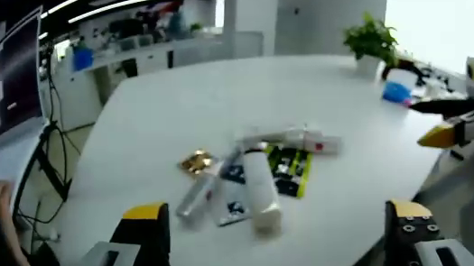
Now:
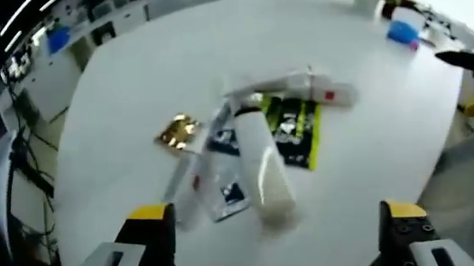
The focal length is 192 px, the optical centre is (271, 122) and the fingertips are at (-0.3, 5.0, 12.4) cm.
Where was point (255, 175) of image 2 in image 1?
[254, 192]
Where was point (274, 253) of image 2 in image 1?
[263, 254]
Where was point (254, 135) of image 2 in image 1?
[257, 167]
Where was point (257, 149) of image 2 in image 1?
[258, 176]
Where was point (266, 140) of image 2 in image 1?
[266, 171]
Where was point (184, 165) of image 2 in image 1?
[200, 184]
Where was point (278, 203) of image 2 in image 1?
[269, 213]
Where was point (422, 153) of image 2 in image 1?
[398, 190]
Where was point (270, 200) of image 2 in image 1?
[263, 210]
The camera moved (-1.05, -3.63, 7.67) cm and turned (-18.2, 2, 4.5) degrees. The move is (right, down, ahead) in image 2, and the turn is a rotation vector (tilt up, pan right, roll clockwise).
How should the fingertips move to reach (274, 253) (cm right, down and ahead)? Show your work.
Match in image 1: (263, 254)
Lens distortion: significant, but it mostly cancels in the depth
With the camera's turn undone = (263, 254) rotated by (18.2, -2, -4.5) degrees = (265, 179)
Parallax in y = 179 - 253 = -74 px
Pixels from centre = 179 - 122 = 57 px
Depth = (focal length × move down - pixels from centre × move ahead) / parallax = (192 × (-3.63) - 57 × 7.67) / (-74) = (-696.96 - 437.19) / (-74) = -1134.15 / (-74) = 15.3 cm
Right of the camera ≈ 0.3 cm
Down from the camera ≈ 12.6 cm
Offset = (right, down, depth) - fingertips = (0.3, 12.6, 15.3) - (-0.3, 5.0, 12.4) = (0.6, 7.6, 2.9) cm
Would the fingertips close on that exact spot? no
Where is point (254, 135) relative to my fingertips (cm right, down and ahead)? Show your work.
Match in image 1: (257, 167)
Lens distortion: small
With the camera's turn undone = (257, 167) rotated by (18.2, -2, -4.5) degrees = (252, 106)
Parallax in y = 106 - 135 = -29 px
Pixels from centre = 106 - 122 = -16 px
Depth = (focal length × move down - pixels from centre × move ahead) / parallax = (192 × (-3.63) - (-16) × 7.67) / (-29) = (-696.96 - (-122.72)) / (-29) = -574.24 / (-29) = 19.8 cm
Right of the camera = (x - centre x) × depth / focal length = (254 - 271) × 19.8 / 192 = -1.8 cm
Down from the camera = (y - centre y) × depth / focal length = (135 - 122) × 19.8 / 192 = 1.3 cm
Offset = (right, down, depth) - fingertips = (-1.8, 1.3, 19.8) - (-0.3, 5.0, 12.4) = (-1.5, -3.7, 7.4) cm
Would the fingertips close on that exact spot? no
